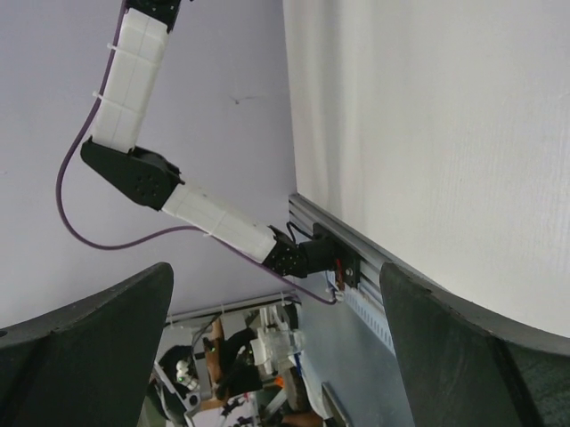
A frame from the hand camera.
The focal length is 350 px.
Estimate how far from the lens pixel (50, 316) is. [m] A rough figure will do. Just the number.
0.09
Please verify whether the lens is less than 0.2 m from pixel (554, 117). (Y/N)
N
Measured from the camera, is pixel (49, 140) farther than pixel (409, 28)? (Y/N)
Y
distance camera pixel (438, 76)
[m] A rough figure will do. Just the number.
0.34
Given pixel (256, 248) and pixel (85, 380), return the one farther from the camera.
pixel (256, 248)
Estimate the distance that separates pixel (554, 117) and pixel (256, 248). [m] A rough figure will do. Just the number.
0.43
